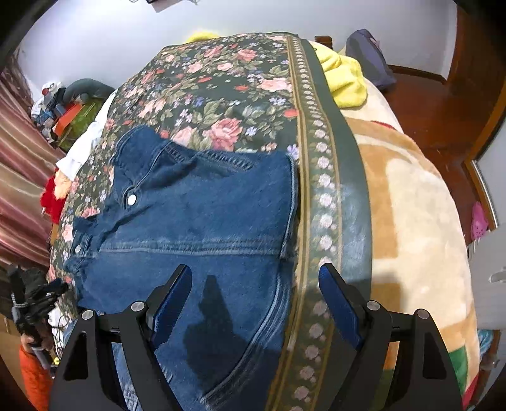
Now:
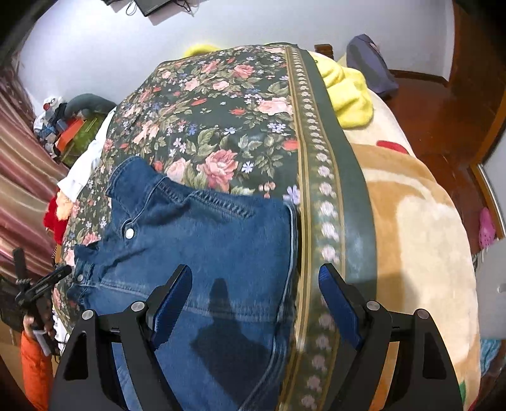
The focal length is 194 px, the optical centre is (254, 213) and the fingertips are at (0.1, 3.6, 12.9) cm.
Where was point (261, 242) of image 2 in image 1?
[265, 185]
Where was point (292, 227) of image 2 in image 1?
[292, 173]
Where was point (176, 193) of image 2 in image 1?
[183, 156]
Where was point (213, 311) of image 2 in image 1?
[219, 249]
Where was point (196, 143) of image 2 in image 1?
[202, 113]
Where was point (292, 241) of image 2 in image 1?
[292, 185]
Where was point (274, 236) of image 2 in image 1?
[277, 180]
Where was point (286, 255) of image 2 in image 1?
[288, 197]
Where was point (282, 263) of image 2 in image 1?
[284, 203]
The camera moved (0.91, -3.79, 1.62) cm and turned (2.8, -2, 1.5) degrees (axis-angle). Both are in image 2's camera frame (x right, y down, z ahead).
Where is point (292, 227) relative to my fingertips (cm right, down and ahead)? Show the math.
In image 1: (292, 173)
Lens distortion: small
Without the rotation = (292, 173) rotated by (-2.8, 2, -1.5) degrees = (298, 181)
Shift in y = 181 − 227 = -46 px
Pixels from centre = 181 − 213 = -32 px
Depth = (focal length × move down − pixels from centre × move ahead) / shift = (194 × (-3.79) − (-32) × 1.62) / (-46) = (-735.26 − (-51.84)) / (-46) = -683.42 / (-46) = 14.9 cm
Right of the camera = (x − centre x) × depth / focal length = (292 − 254) × 14.9 / 194 = 2.9 cm
Down from the camera = (y − centre y) × depth / focal length = (227 − 213) × 14.9 / 194 = 1.1 cm
From the fingertips = (right, down, depth) − fingertips = (2.9, 1.1, 14.9) − (0.1, 3.6, 12.9) = (2.8, -2.5, 2.0) cm
Is that point where the fingertips would close? no
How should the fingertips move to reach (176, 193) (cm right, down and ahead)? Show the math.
In image 1: (183, 156)
Lens distortion: too large to triangulate
Depth by eye ≈ 22.9 cm
Right of the camera ≈ -9.7 cm
Down from the camera ≈ -2.5 cm
From the fingertips = (right, down, depth) − fingertips = (-9.7, -2.5, 22.9) − (0.1, 3.6, 12.9) = (-9.8, -6.1, 10.0) cm
Is that point where the fingertips would close? no
